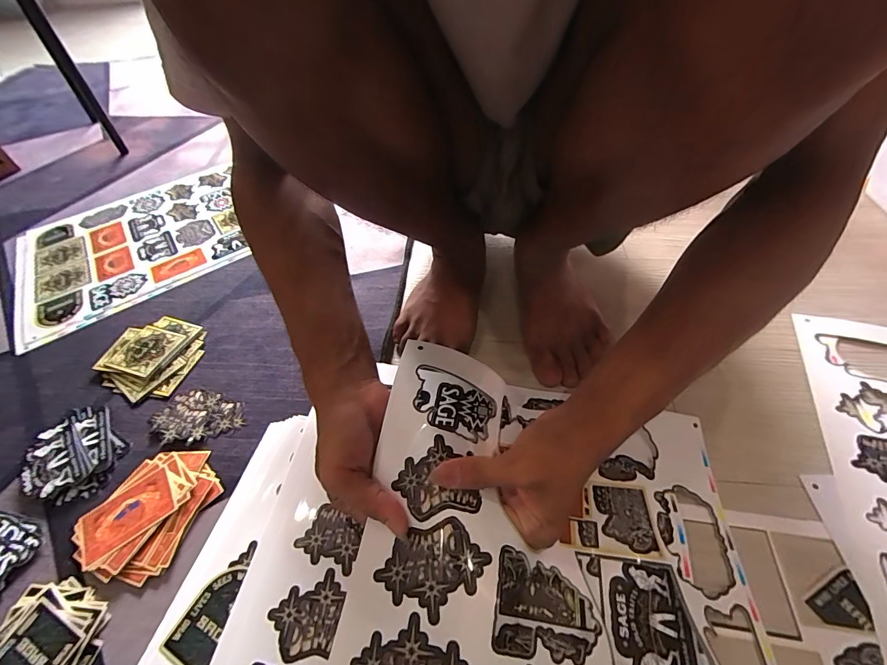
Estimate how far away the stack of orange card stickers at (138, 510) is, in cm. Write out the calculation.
Edges: (80, 568), (210, 454)
Actual span ≈ 16.0 cm
Apparent span = √((210 - 80)² + (568 - 454)²) = 173 px
Focal length ≈ 400 px
Distance from the camera = focal length × actual span / apparent span = 400 × 16.0 / 173 = 37.0 cm
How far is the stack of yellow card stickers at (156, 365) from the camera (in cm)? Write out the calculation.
Edges: (200, 325), (130, 403)
Actual span ≈ 13.1 cm
Apparent span = √((200 - 130)² + (403 - 325)²) = 105 px
Distance from the camera = focal length × actual span / apparent span = 400 × 13.1 / 105 = 49.9 cm
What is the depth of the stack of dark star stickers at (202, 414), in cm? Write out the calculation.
Edges: (150, 435), (242, 403)
Actual span ≈ 10.6 cm
Apparent span = √((242 - 150)² + (435 - 403)²) = 97 px
Distance from the camera = focal length × actual span / apparent span = 400 × 10.6 / 97 = 43.7 cm
